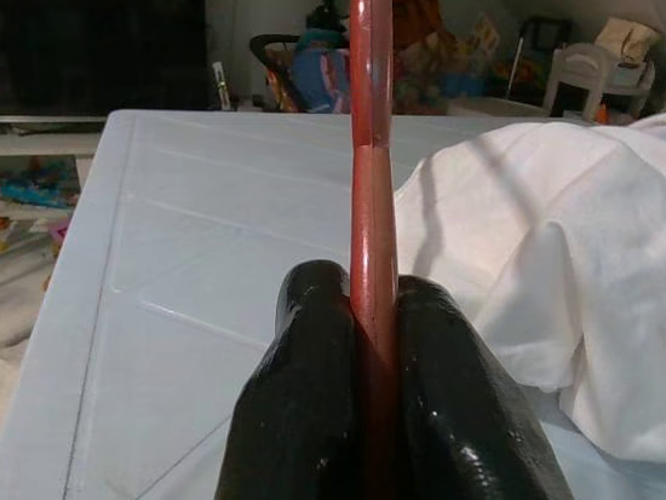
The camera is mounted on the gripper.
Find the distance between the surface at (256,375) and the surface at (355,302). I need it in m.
0.019m.
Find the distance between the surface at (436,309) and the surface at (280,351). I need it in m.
0.025m.
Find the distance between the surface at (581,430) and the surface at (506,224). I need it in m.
0.095m.
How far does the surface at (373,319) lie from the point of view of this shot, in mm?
75mm.
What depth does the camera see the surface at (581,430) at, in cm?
20.5cm.
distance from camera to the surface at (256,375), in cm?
6.8cm.
